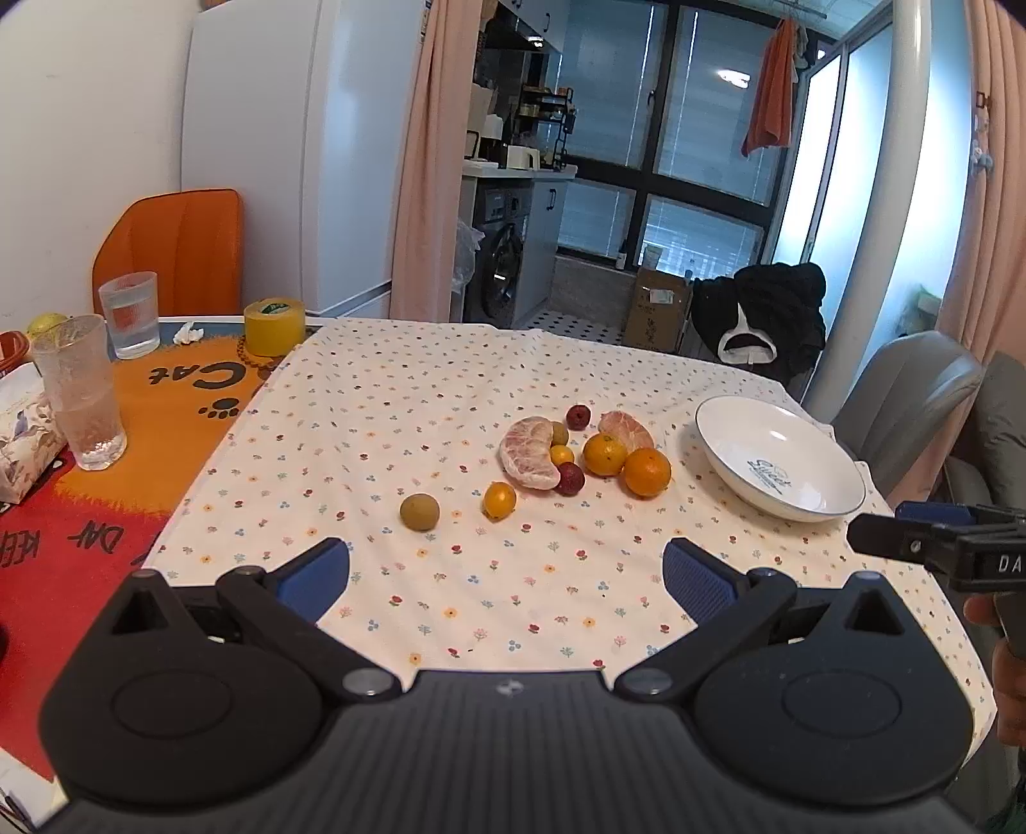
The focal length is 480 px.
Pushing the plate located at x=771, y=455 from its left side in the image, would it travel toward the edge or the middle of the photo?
The edge.
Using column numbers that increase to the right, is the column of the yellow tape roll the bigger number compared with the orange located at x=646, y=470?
No.
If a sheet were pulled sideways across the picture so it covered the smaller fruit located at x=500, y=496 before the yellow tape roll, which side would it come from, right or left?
Right.
